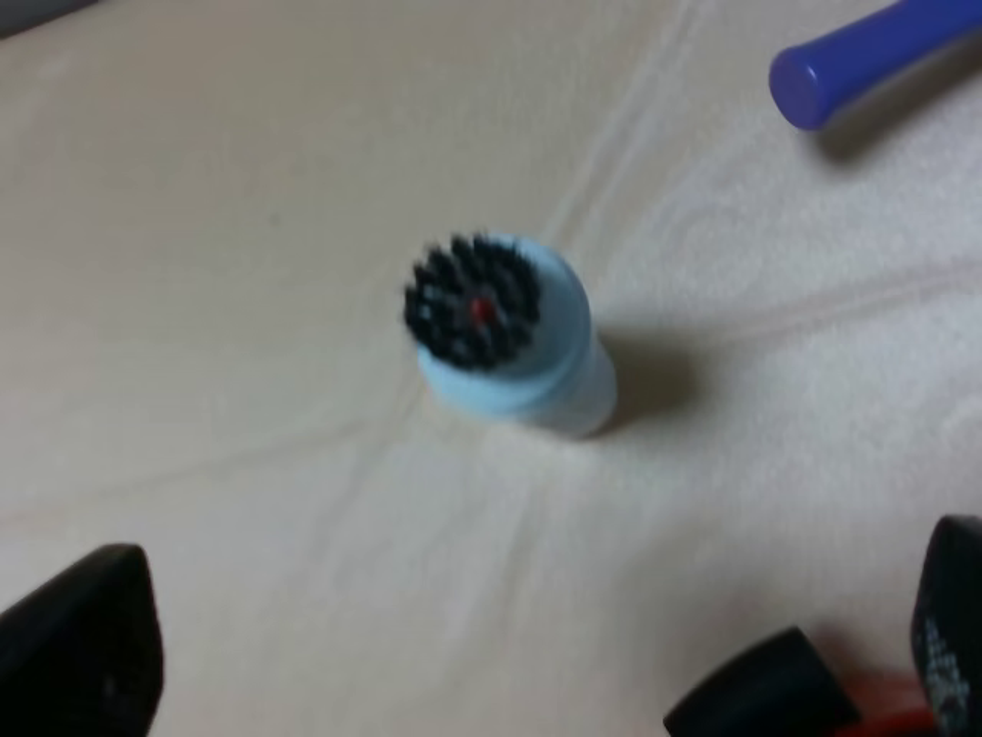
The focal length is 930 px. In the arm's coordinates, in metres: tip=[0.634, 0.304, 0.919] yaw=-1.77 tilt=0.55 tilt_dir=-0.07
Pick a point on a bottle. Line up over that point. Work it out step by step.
Bottle: at (547, 378)
Spot straight below the gripper: (552, 543)
Gap right in the picture ≈ 0.002 m
Gap up in the picture ≈ 0.038 m
Picture right, in the arm's axes = (cos(yaw), sin(yaw)) = (cos(-1.77), sin(-1.77)) = (-0.198, -0.980)
Picture up, in the arm's axes = (-sin(yaw), cos(yaw)) = (0.980, -0.198)
Move = gap right × picture right + gap up × picture up = 0.002 × (-0.198, -0.980) + 0.038 × (0.980, -0.198) = (0.037, -0.009) m
Goal = tip + move = (0.634, 0.304) + (0.037, -0.009) = (0.671, 0.295) m
Length of the move = √(0.037² + (-0.009)²) = 0.038 m
Lined up before moving (within 0.02 m)? 0.038 ≥ 0.02, so no
